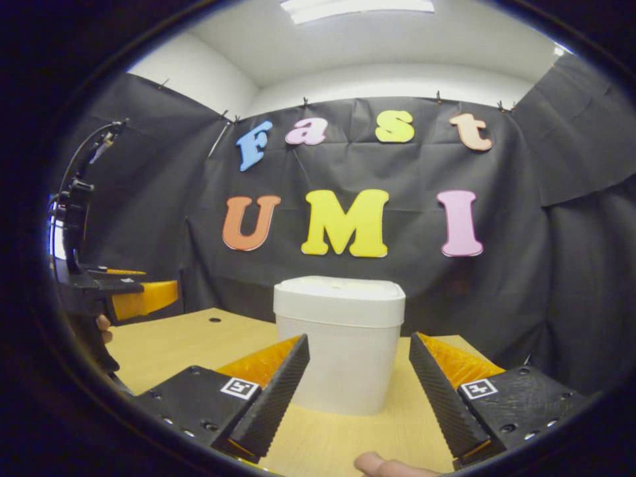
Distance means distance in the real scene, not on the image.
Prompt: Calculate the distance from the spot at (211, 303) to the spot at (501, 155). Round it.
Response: About 163 cm

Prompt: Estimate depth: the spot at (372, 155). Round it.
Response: About 86 cm

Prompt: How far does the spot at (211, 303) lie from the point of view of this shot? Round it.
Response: About 97 cm

